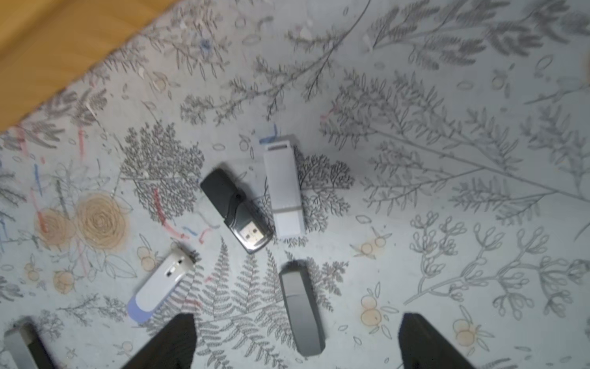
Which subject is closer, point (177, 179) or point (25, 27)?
point (25, 27)

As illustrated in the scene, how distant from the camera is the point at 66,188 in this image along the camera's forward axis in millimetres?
189

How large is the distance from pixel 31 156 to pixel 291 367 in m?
0.23

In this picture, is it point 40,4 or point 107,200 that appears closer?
point 40,4

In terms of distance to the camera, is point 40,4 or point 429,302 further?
point 429,302

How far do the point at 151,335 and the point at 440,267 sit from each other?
0.673 ft

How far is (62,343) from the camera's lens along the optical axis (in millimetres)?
211

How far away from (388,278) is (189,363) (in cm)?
12.0

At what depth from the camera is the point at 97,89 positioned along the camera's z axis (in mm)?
173

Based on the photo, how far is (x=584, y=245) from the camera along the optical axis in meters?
0.15

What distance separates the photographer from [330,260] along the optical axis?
0.17 meters

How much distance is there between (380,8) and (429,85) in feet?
0.16

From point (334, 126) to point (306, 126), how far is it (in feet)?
0.05

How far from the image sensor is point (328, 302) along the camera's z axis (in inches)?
6.92

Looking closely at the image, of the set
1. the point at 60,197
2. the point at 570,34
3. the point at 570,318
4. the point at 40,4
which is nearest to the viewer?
the point at 40,4

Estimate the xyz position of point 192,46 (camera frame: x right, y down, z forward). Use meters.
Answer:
(-0.063, -0.079, 0.160)

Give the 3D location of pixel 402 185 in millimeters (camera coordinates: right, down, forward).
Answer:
(64, 1, 157)

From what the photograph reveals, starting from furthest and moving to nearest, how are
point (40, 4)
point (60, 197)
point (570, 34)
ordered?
1. point (60, 197)
2. point (570, 34)
3. point (40, 4)

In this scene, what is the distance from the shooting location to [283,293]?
0.571ft

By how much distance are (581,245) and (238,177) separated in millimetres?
202

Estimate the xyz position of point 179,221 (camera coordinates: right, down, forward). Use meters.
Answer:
(-0.078, 0.023, 0.181)

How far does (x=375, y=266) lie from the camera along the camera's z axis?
16.7cm

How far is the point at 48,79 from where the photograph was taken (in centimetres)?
15.1
